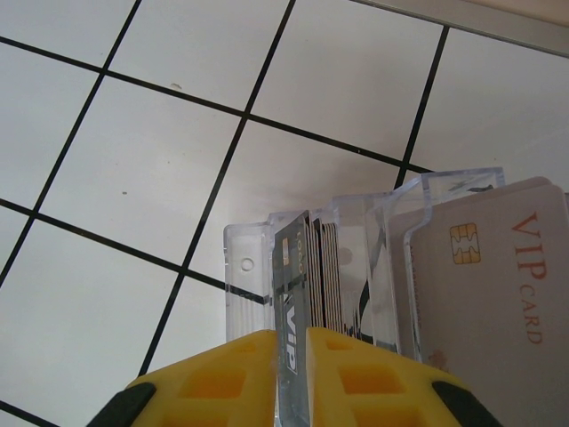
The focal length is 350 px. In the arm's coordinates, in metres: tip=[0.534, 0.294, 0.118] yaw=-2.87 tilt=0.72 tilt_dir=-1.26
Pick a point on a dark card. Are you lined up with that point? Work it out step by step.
Dark card: at (291, 311)
Going straight down, the gripper lands at: (294, 337)
Offset right in the image ≈ -0.002 m
Offset up in the image ≈ 0.009 m
Image right, in the arm's axes = (cos(yaw), sin(yaw)) = (cos(-2.87), sin(-2.87)) = (-0.963, -0.268)
Image up, in the arm's axes = (-sin(yaw), cos(yaw)) = (0.268, -0.963)
Move = offset right * image right + offset up * image up = -0.002 * (-0.963, -0.268) + 0.009 * (0.268, -0.963) = (0.004, -0.008) m
Goal = tip + move = (0.534, 0.294) + (0.004, -0.008) = (0.538, 0.286) m
Length of the move = sqrt(0.004^2 + (-0.008)^2) = 0.009 m
Lined up (within 0.02 m)? 0.009 < 0.02, so yes
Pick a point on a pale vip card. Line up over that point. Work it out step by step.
Pale vip card: at (498, 294)
Going straight down, the gripper lands at: (294, 337)
Offset right in the image ≈ 0.052 m
Offset up in the image ≈ 0.012 m
Image right, in the arm's axes = (cos(yaw), sin(yaw)) = (cos(-2.87), sin(-2.87)) = (-0.963, -0.268)
Image up, in the arm's axes = (-sin(yaw), cos(yaw)) = (0.268, -0.963)
Move = offset right * image right + offset up * image up = 0.052 * (-0.963, -0.268) + 0.012 * (0.268, -0.963) = (-0.047, -0.025) m
Goal = tip + move = (0.534, 0.294) + (-0.047, -0.025) = (0.487, 0.269) m
Length of the move = sqrt((-0.047)^2 + (-0.025)^2) = 0.053 m
Lined up to begin with (within 0.02 m)? 0.053 >= 0.02, so no
